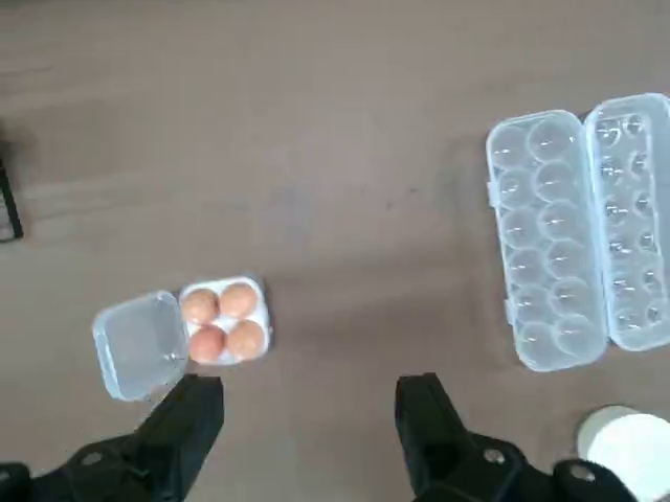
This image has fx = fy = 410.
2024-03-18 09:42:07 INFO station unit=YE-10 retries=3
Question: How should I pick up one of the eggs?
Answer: Grip it gently and evenly so the shell doesn't crack.

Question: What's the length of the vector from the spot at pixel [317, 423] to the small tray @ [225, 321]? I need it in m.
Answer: 0.18 metres

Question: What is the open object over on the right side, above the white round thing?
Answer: It is an empty clear plastic egg carton with its lid open.

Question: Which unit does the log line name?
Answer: Unit YE-10

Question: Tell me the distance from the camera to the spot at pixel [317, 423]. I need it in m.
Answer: 0.53 metres

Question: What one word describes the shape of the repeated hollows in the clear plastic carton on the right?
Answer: Round

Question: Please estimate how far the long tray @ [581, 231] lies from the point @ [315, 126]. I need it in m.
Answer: 0.34 metres

